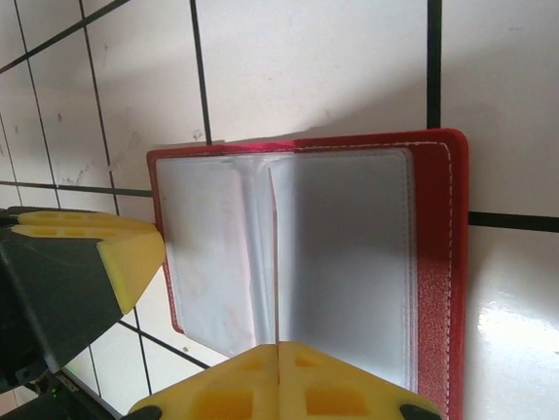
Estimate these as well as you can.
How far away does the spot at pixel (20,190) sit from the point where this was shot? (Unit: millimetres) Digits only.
370

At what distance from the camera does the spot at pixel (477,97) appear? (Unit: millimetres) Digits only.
103

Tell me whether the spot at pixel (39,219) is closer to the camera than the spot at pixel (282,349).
no

